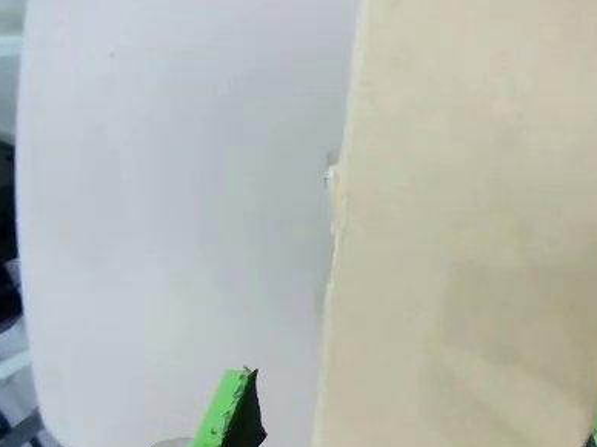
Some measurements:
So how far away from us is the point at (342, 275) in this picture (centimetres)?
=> Approximately 21.2cm.
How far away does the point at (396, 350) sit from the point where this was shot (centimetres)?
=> Approximately 18.7cm.
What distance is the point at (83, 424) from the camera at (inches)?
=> Approximately 21.7in.
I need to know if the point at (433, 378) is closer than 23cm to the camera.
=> Yep.
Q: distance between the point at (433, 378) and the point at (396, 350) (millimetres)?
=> Approximately 20mm.
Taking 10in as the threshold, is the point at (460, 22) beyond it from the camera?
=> Nope.
